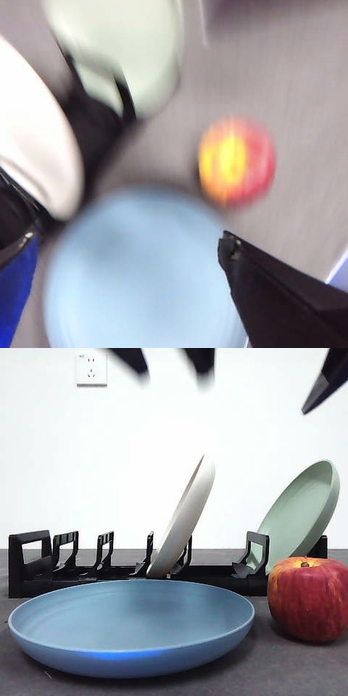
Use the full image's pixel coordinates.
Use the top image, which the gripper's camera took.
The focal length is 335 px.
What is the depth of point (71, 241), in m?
0.37
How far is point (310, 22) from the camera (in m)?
0.39
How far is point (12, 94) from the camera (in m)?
0.34
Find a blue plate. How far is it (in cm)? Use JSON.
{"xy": [138, 286], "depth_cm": 32.7}
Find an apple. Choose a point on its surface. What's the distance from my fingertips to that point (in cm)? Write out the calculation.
Where the fingertips would meet: pixel (128, 243), depth ≈ 13.3 cm
Apple: pixel (236, 161), depth ≈ 27.6 cm
Forward = object depth − fingertip depth = 27.6 − 13.3 = 14.3 cm
Right of the fingertips ≈ 8.8 cm
Down from the fingertips ≈ -3.8 cm
Total distance = √(forward² + right² + down²) = √(14.3² + 8.8² + (-3.8)²) = 17.2 cm
